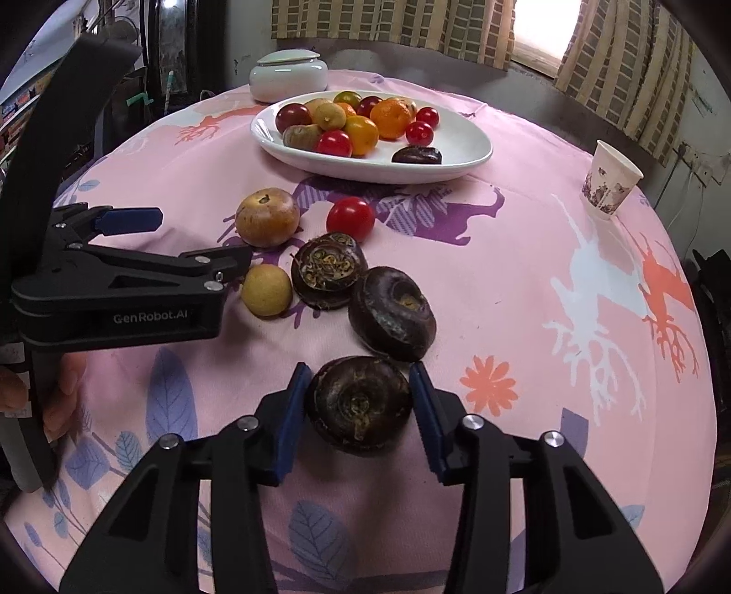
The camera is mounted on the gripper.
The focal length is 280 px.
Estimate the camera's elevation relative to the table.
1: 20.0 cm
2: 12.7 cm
2
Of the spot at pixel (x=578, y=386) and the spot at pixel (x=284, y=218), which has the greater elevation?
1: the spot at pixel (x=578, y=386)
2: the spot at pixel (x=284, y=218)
2
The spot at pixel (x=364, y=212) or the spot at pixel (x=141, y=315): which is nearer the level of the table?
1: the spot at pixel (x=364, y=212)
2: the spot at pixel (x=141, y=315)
1
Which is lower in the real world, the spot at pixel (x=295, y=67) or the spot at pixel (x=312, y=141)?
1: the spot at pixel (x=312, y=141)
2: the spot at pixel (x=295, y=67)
1
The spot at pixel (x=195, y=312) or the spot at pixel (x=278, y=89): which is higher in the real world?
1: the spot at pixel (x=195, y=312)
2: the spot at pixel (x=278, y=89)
1
